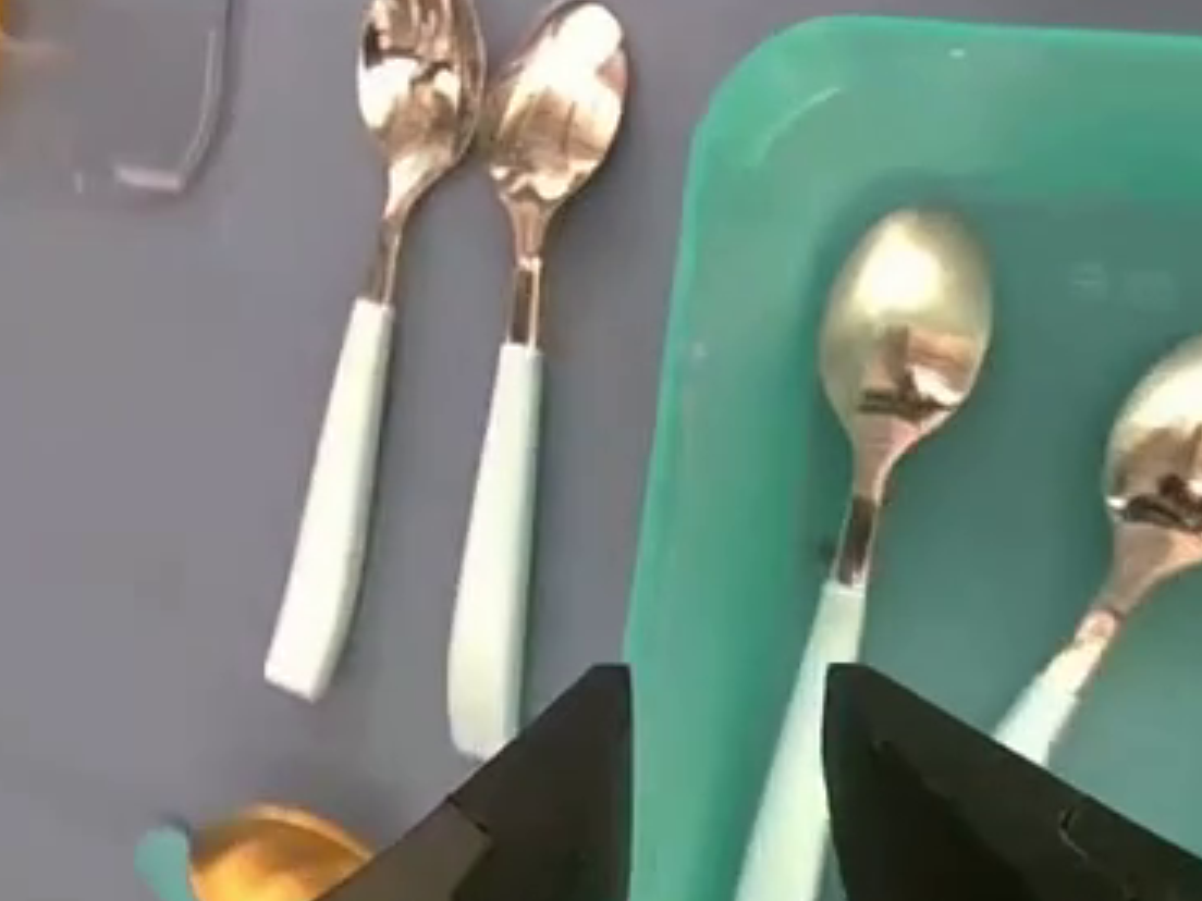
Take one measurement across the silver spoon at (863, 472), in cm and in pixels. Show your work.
Actual span ≈ 13.4 cm
Edge pixels: (735, 898), (940, 217)
Span in the image = √((940 - 735)² + (898 - 217)²) = 711 px
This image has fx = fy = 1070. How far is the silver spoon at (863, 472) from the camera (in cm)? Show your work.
Distance = focal length × actual span / span in the image = 1070 × 13.4 / 711 = 20.2 cm
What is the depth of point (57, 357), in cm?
26.1
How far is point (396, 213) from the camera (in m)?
0.22
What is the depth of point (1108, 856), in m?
0.07
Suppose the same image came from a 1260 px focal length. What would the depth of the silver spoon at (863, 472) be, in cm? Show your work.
Distance = focal length × actual span / span in the image = 1260 × 13.4 / 711 = 23.7 cm
